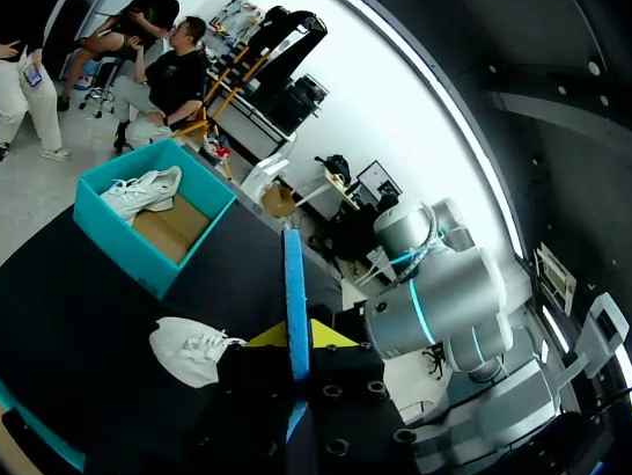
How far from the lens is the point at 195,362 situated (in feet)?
1.045

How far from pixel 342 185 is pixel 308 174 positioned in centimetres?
59.2

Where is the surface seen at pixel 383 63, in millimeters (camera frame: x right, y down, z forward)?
(866, -2119, 2364)

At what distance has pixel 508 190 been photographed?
2713 mm

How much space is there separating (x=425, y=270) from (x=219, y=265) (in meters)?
0.572

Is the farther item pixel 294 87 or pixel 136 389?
pixel 294 87

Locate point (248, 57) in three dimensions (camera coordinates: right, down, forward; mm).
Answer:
(-660, -1804, 1898)

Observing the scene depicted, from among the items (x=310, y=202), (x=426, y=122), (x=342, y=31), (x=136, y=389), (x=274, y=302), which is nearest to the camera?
(x=136, y=389)

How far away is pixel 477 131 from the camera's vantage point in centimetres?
237.4

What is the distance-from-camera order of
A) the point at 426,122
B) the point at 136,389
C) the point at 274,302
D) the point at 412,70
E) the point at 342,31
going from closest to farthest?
the point at 136,389 → the point at 274,302 → the point at 342,31 → the point at 412,70 → the point at 426,122

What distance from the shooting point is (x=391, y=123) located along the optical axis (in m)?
2.763

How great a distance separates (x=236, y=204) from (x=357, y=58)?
2.602m

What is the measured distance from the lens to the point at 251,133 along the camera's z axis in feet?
9.649

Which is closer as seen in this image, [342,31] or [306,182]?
[342,31]

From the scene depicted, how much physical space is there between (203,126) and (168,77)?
2.937 feet

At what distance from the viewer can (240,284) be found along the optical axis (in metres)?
0.696

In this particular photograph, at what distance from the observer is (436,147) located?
9.448ft

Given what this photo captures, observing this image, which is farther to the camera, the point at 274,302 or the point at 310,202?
the point at 310,202

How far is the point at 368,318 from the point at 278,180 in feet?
10.225

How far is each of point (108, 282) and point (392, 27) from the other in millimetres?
3011

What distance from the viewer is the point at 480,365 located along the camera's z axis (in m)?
0.453

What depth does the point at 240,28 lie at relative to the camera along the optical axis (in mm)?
2144

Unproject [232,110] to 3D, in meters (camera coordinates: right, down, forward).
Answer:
(-1.088, -1.658, 2.761)
